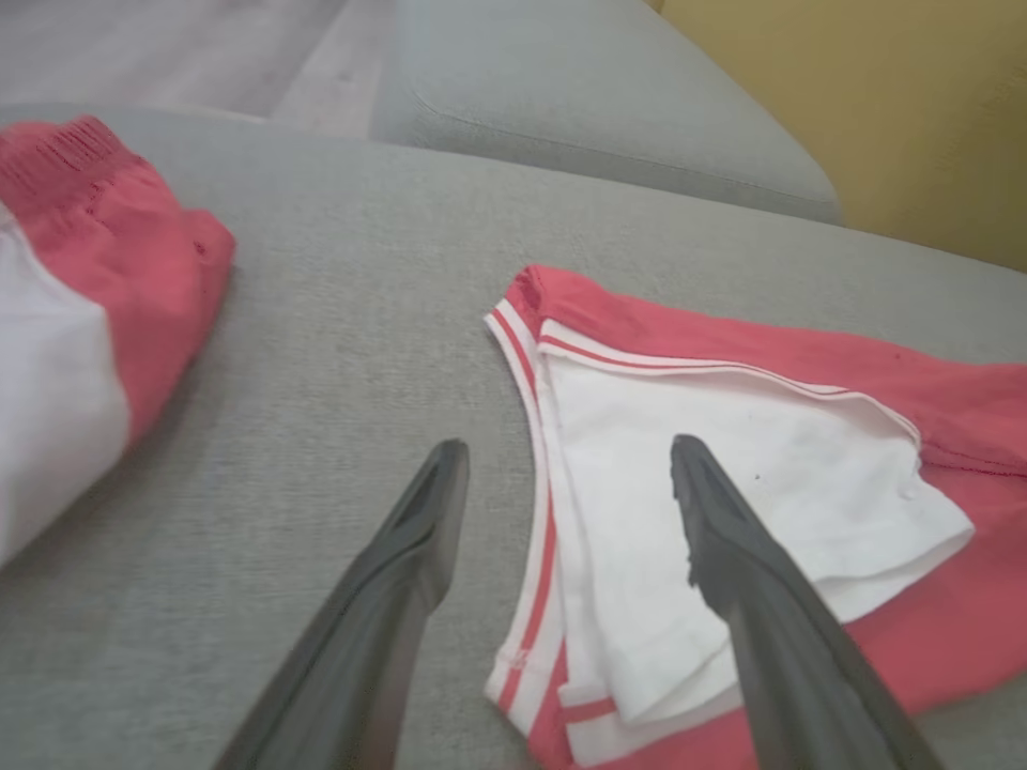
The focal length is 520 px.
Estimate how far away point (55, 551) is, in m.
0.126
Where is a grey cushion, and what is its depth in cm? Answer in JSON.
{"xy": [554, 83], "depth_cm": 55.2}
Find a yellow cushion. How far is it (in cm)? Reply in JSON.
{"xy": [982, 110], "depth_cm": 55.5}
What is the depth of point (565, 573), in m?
0.153
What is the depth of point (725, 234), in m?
0.352
